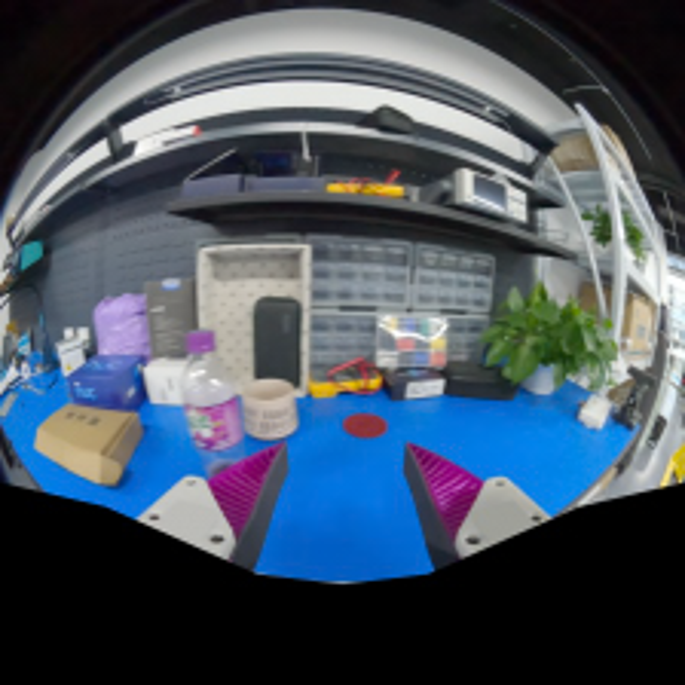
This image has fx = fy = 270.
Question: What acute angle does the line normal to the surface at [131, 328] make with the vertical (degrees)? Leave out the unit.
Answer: 81

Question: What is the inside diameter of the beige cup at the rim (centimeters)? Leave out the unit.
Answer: 8.5

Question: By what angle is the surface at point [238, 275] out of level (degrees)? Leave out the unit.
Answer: 90

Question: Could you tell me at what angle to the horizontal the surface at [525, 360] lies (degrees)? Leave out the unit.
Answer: 65

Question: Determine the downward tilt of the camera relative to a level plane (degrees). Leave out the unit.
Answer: 16

